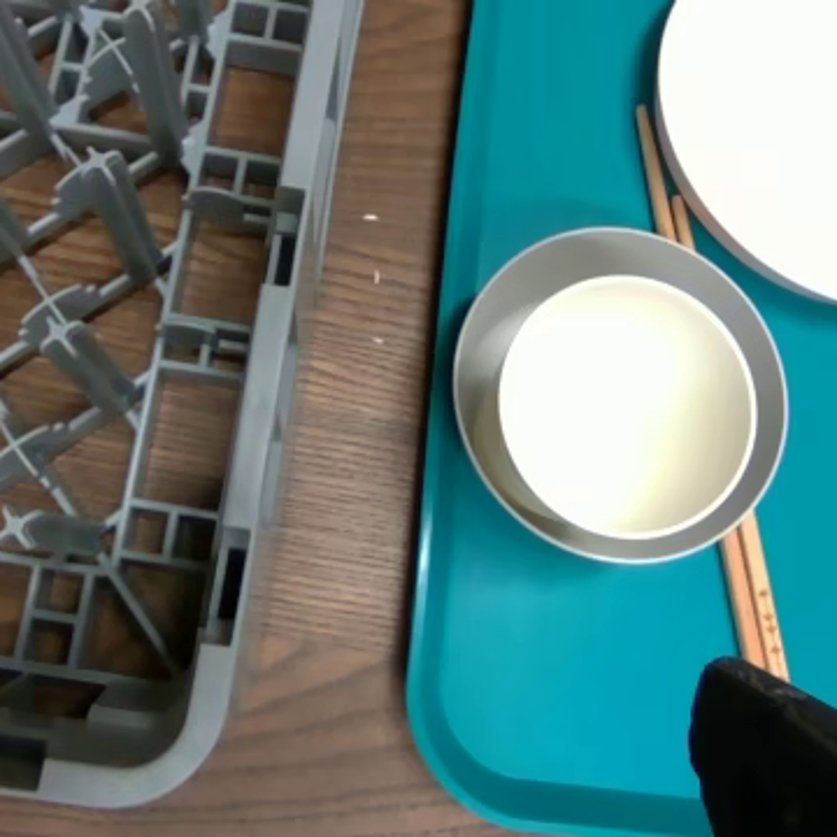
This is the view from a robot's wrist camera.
Does the bowl at (607, 312) sit on the left-hand side of the gripper in this picture?
no
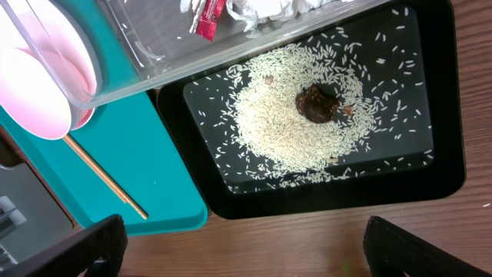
Does the black tray at (429, 181) sit on the left-hand side of the gripper in this picture?
no
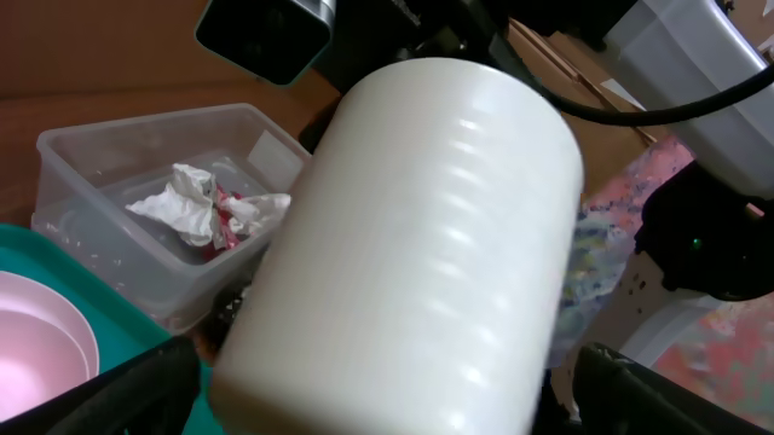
Does the teal tray at (127, 332) sit on the left-hand side of the gripper in this picture?
yes
